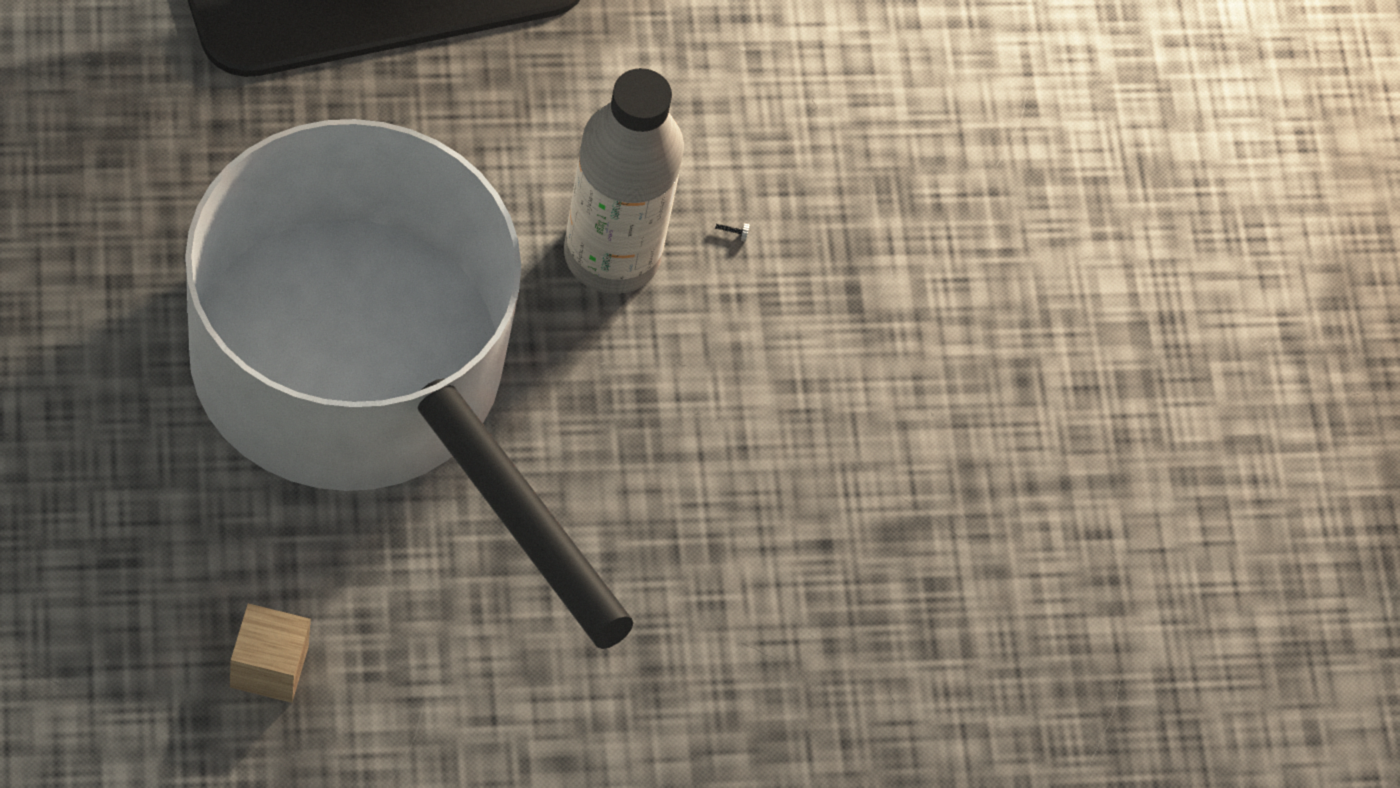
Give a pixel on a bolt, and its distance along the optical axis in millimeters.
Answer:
(734, 230), 2239 millimeters

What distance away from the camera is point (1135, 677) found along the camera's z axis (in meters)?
2.142

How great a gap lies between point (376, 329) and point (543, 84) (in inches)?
7.28

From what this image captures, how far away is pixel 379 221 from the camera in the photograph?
2215 mm

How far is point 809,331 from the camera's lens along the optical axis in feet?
7.284

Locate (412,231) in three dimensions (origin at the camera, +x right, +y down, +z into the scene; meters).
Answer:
(-0.154, -0.087, 2.213)

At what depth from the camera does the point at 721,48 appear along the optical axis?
2.302 meters

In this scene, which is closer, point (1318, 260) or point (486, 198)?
point (486, 198)

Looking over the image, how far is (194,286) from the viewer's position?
2.080 m

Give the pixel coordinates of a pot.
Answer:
[369,316]

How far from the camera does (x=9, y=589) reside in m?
2.092

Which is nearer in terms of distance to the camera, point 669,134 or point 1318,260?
point 669,134

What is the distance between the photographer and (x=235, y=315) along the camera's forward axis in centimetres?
218.0

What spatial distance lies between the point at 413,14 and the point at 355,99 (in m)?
0.060

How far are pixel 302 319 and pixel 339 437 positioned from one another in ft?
0.383

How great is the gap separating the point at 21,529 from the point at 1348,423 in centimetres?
70.9

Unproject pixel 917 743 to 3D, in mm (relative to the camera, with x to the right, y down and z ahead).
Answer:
(111, 178, 2109)

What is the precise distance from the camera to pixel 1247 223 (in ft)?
7.500
